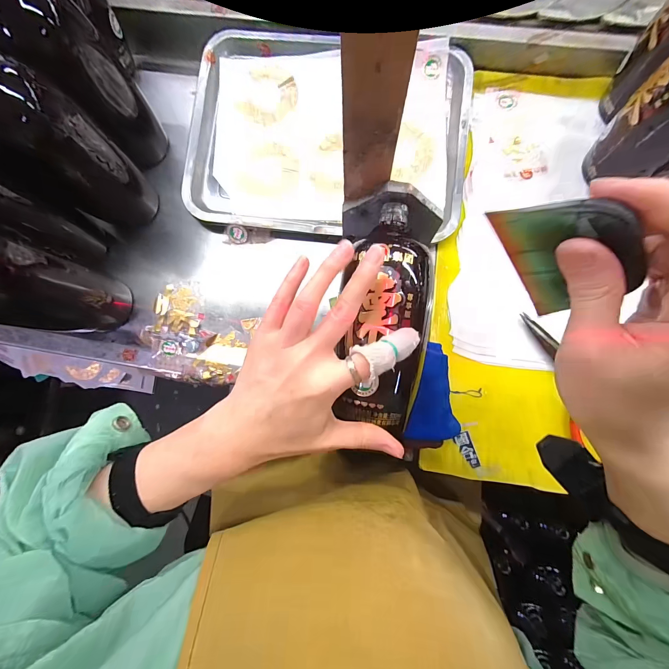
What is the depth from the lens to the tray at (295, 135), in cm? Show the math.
Edges: (189, 135), (469, 135)
Real size across the view: about 36.3 cm
Size in the image = 469 - 189 = 280 px
Focal length: about 300 px
Distance = focal length * real size / size in the image = 300 * 36.3 / 280 = 38.9 cm
